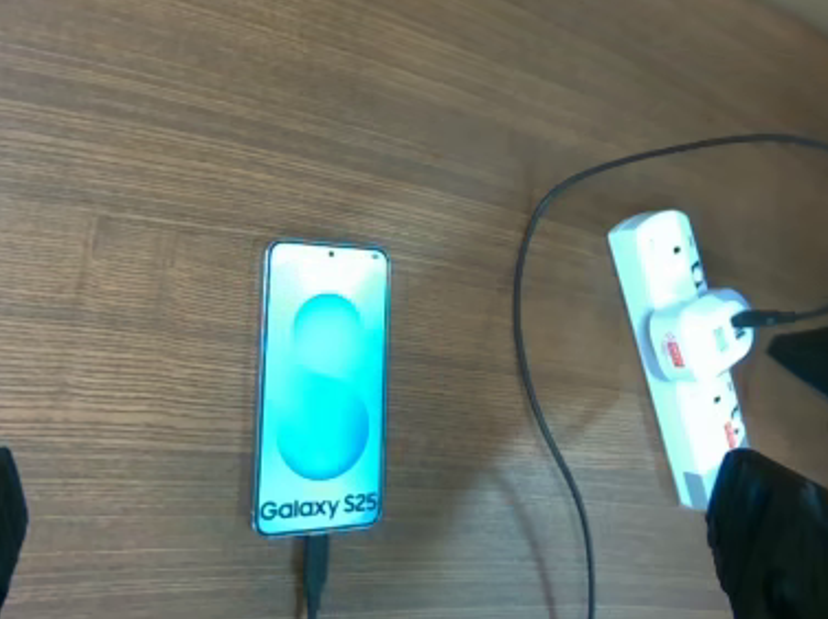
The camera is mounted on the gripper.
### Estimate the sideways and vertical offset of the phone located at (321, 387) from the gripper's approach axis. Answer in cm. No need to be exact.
left: 3, then down: 16

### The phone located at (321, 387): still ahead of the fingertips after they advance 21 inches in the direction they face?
no

